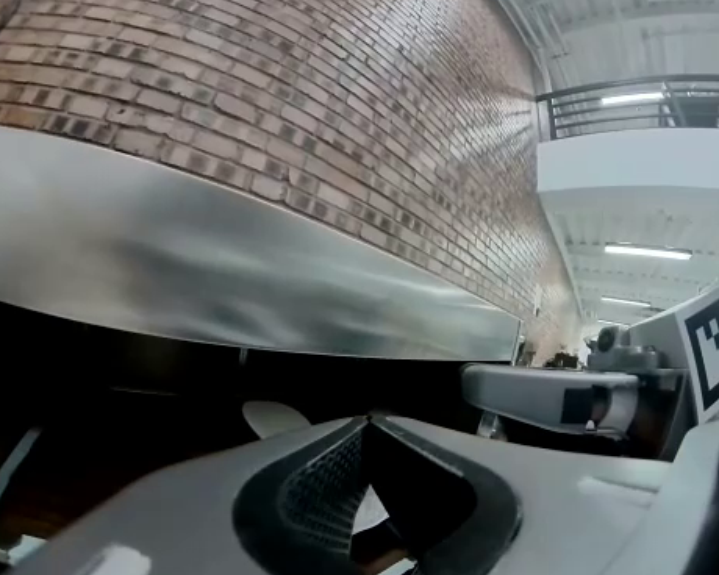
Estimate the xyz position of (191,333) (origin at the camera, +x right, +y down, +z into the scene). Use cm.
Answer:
(-8.5, 2.2, 10.4)

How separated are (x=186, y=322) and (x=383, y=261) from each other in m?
0.132

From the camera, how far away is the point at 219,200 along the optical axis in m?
0.107

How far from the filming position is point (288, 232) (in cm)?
13.1

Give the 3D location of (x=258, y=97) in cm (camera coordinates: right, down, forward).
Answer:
(-28.2, -53.9, 54.5)

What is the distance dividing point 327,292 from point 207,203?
8.5cm

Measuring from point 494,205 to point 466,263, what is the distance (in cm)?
52.9

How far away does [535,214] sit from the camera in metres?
1.944

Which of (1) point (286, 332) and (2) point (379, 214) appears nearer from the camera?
(1) point (286, 332)

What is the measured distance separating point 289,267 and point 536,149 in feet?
9.972

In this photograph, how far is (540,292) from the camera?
214.5 cm

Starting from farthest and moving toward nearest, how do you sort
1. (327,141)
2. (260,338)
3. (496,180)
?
(496,180), (327,141), (260,338)

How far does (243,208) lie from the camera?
0.376 feet

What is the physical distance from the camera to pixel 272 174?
598 mm

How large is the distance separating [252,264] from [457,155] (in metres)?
1.304

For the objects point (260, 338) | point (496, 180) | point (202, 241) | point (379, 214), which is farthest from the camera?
point (496, 180)

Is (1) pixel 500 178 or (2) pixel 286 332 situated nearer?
(2) pixel 286 332

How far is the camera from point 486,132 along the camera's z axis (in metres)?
1.291

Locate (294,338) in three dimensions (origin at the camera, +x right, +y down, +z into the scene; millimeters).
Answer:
(-39, 31, 138)

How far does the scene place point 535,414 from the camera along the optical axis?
0.098 m

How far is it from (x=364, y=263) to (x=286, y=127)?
662 mm

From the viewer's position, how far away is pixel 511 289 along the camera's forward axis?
1.651 metres

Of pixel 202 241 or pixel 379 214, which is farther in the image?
pixel 379 214
